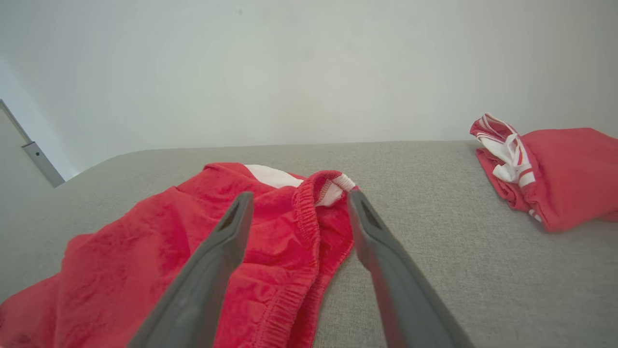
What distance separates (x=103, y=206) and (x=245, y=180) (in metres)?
0.253

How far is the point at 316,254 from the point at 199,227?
4.44 inches

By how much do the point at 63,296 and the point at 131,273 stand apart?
0.153ft

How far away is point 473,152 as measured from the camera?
0.336 metres

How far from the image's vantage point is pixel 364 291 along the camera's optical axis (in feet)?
0.590

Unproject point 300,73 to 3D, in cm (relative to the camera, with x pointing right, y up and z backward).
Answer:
(-2.2, 27.4, -54.0)

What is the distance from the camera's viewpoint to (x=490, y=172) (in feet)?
0.905

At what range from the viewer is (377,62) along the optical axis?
0.490 metres

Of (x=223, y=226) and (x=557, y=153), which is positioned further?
(x=557, y=153)

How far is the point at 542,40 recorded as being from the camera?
1.314ft

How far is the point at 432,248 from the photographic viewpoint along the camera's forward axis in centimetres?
20.2

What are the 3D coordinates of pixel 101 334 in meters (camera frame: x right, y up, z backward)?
(-0.146, -0.100, -0.158)

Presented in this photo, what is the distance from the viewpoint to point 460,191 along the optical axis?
258 millimetres

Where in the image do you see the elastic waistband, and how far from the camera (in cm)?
(309, 212), 18.9 cm

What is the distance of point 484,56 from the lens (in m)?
0.438

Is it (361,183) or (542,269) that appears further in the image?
(361,183)

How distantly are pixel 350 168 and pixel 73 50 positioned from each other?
905mm

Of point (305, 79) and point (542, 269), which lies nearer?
point (542, 269)
